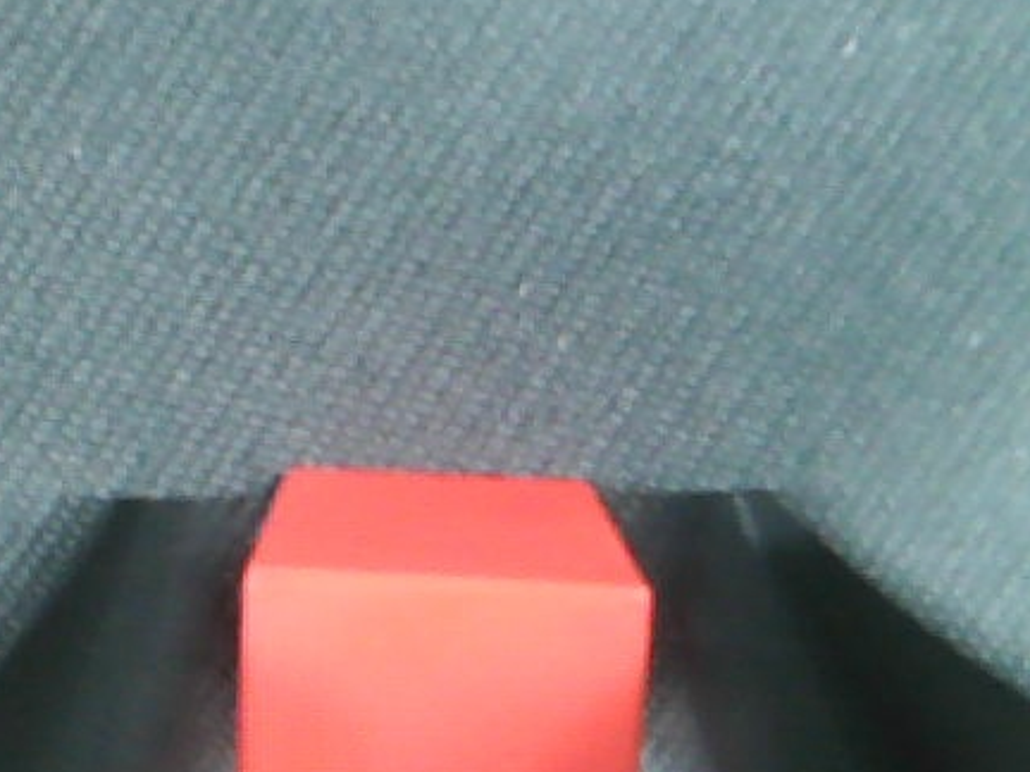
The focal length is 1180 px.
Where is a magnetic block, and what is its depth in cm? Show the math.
Pixel: (449, 627)
Edge pixels: (242, 665), (648, 673)
Size in the image = √((648 − 242)² + (673 − 665)²) = 406 px
Actual size ≈ 3.1 cm
Distance from the camera = focal length × actual size ÷ size in the image = 1180 × 3.1 ÷ 406 = 9.0 cm
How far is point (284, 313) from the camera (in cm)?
12.4
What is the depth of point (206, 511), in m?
0.12
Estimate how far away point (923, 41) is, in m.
0.13
